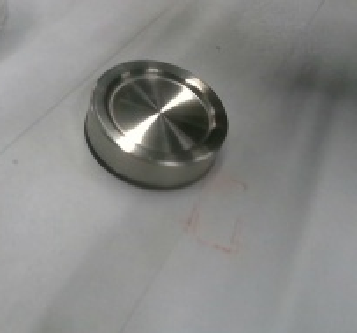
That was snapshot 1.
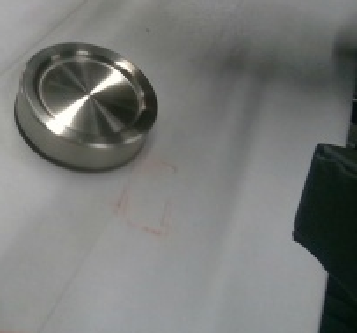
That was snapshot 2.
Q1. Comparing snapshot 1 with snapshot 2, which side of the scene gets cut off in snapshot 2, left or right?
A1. Left.

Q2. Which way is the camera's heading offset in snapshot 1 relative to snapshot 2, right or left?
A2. Left.

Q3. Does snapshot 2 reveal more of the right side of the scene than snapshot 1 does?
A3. Yes.

